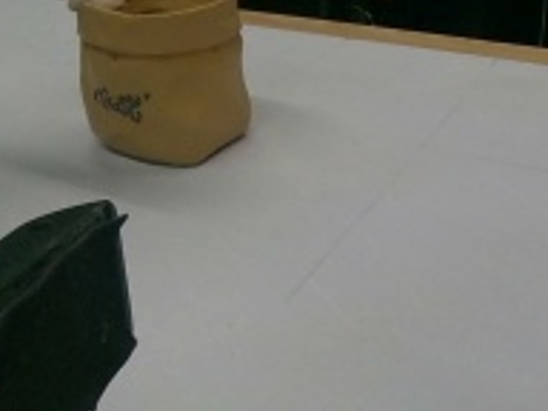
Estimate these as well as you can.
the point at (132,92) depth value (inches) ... 12.0
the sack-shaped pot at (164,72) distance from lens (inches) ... 11.6
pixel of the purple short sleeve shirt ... not in frame
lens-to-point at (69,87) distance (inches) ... 17.1
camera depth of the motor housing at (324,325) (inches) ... not found
